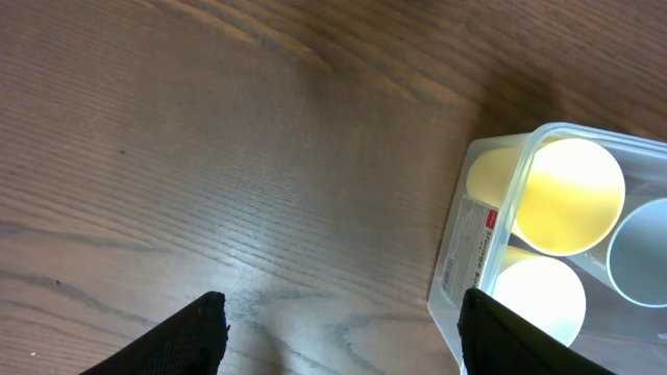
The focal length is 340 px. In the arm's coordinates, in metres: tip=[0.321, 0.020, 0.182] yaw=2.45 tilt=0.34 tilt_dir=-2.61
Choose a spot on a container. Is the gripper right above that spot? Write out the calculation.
Container: at (621, 339)
Spot straight below the gripper: (307, 197)
Error right in the picture ≈ 0.318 m
Error up in the picture ≈ -0.150 m
Picture right, in the arm's axes = (cos(yaw), sin(yaw)) = (cos(2.45), sin(2.45)) = (-0.770, 0.638)
Picture up, in the arm's axes = (-sin(yaw), cos(yaw)) = (-0.638, -0.770)
Move = error right · picture right + error up · picture up = 0.318 · (-0.770, 0.638) + (-0.150) · (-0.638, -0.770) = (-0.149, 0.318) m
Target = tip + move = (0.321, 0.020) + (-0.149, 0.318) = (0.172, 0.338) m
Length of the move = √((-0.149)² + 0.318²) = 0.351 m
Lined up (within 0.02 m)? 0.351 ≥ 0.02, so no
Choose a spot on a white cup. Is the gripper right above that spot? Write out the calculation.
White cup: at (623, 260)
Spot straight below the gripper: (307, 197)
Error right in the picture ≈ 0.220 m
Error up in the picture ≈ -0.036 m
Picture right, in the arm's axes = (cos(yaw), sin(yaw)) = (cos(2.45), sin(2.45)) = (-0.770, 0.638)
Picture up, in the arm's axes = (-sin(yaw), cos(yaw)) = (-0.638, -0.770)
Move = error right · picture right + error up · picture up = 0.220 · (-0.770, 0.638) + (-0.036) · (-0.638, -0.770) = (-0.146, 0.168) m
Target = tip + move = (0.321, 0.020) + (-0.146, 0.168) = (0.175, 0.188) m
Length of the move = √((-0.146)² + 0.168²) = 0.223 m
Lined up (within 0.02 m)? 0.223 ≥ 0.02, so no
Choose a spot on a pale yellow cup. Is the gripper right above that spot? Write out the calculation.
Pale yellow cup: at (570, 207)
Spot straight below the gripper: (307, 197)
Error right in the picture ≈ 0.181 m
Error up in the picture ≈ 0.002 m
Picture right, in the arm's axes = (cos(yaw), sin(yaw)) = (cos(2.45), sin(2.45)) = (-0.770, 0.638)
Picture up, in the arm's axes = (-sin(yaw), cos(yaw)) = (-0.638, -0.770)
Move = error right · picture right + error up · picture up = 0.181 · (-0.770, 0.638) + 0.002 · (-0.638, -0.770) = (-0.141, 0.114) m
Target = tip + move = (0.321, 0.020) + (-0.141, 0.114) = (0.180, 0.134) m
Length of the move = √((-0.141)² + 0.114²) = 0.181 m
Lined up (within 0.02 m)? 0.181 ≥ 0.02, so no
